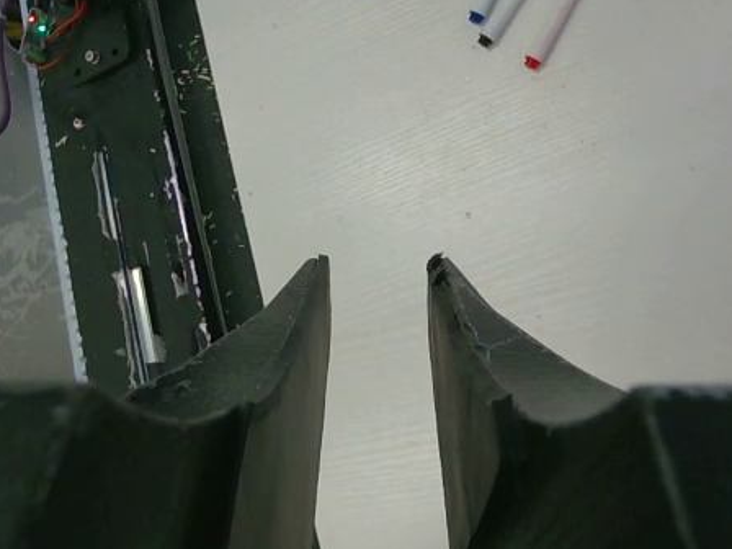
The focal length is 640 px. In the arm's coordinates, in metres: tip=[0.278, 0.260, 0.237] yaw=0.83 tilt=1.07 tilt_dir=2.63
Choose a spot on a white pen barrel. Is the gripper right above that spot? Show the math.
White pen barrel: at (482, 5)
Spot straight below the gripper: (533, 275)
Gap right in the image ≈ -0.023 m
Gap up in the image ≈ 0.160 m
Image right, in the arm's axes = (cos(yaw), sin(yaw)) = (cos(0.83), sin(0.83)) = (0.675, 0.738)
Image up, in the arm's axes = (-sin(yaw), cos(yaw)) = (-0.738, 0.675)
Move = gap right × image right + gap up × image up = -0.023 × (0.675, 0.738) + 0.160 × (-0.738, 0.675) = (-0.134, 0.091) m
New position = tip + move = (0.278, 0.260) + (-0.134, 0.091) = (0.144, 0.351) m
Length of the move = √((-0.134)² + 0.091²) = 0.162 m
Lined up (within 0.02 m)? 0.162 ≥ 0.02, so no
